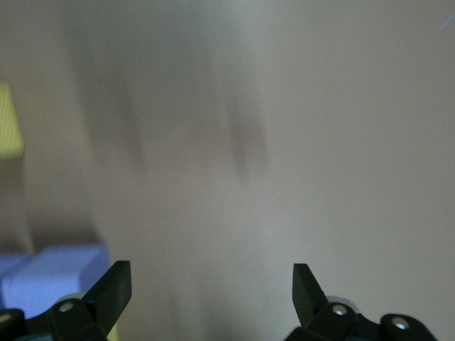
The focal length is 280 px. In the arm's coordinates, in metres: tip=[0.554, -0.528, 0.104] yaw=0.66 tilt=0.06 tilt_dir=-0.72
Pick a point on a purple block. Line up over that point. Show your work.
Purple block: at (60, 271)
Where the gripper would land: (218, 220)
Gap right in the image ≈ -0.128 m
Gap up in the image ≈ -0.023 m
Image right, in the arm's axes = (cos(yaw), sin(yaw)) = (cos(0.66), sin(0.66)) = (0.790, 0.613)
Image up, in the arm's axes = (-sin(yaw), cos(yaw)) = (-0.613, 0.790)
Move = gap right * image right + gap up * image up = -0.128 * (0.790, 0.613) + (-0.023) * (-0.613, 0.790) = (-0.087, -0.097) m
New position = tip + move = (0.554, -0.528) + (-0.087, -0.097) = (0.467, -0.625) m
Distance to move = sqrt((-0.087)^2 + (-0.097)^2) = 0.130 m
Lined up to begin with (within 0.02 m)? 0.130 >= 0.02, so no
